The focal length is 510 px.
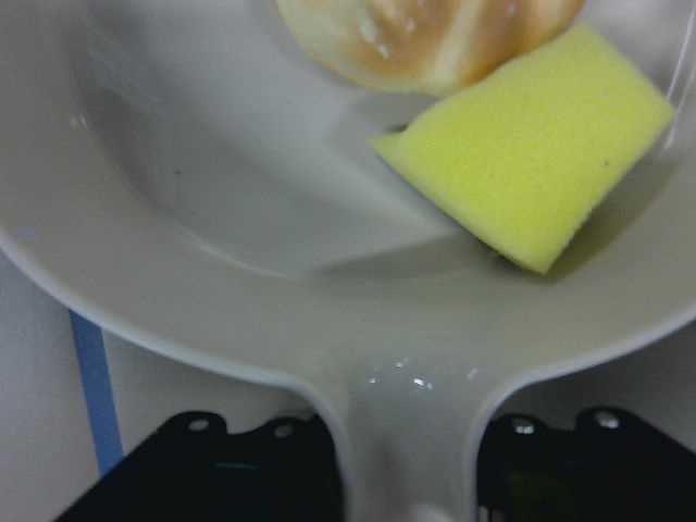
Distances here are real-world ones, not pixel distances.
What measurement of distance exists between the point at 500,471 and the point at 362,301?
0.260ft

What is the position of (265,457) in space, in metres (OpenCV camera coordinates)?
(-0.018, 0.038, 0.098)

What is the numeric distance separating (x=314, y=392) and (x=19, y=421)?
0.118 m

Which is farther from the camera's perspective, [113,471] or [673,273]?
[673,273]

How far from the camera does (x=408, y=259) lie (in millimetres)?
172

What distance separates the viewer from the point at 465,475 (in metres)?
0.114

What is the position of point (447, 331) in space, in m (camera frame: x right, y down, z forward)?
(0.027, 0.022, 0.154)

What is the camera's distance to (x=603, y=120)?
0.141 m

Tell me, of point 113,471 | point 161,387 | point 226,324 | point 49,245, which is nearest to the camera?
point 113,471

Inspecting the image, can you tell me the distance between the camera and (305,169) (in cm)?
16.7

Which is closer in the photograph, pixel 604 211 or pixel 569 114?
pixel 569 114

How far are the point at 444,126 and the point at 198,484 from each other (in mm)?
105

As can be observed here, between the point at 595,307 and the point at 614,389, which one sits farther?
the point at 614,389

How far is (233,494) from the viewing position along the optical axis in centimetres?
9.7

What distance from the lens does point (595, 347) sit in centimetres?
13.8

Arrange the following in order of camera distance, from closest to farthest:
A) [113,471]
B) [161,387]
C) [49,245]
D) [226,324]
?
[113,471], [49,245], [226,324], [161,387]

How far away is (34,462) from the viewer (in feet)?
0.593

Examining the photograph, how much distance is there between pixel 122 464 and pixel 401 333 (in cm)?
8.4

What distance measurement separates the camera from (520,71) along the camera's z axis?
0.139 meters

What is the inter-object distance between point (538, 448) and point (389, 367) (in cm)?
4.7

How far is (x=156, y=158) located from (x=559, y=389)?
0.161 metres

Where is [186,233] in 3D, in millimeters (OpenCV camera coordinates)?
(-56, -9, 166)

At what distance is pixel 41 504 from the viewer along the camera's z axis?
7.21 inches
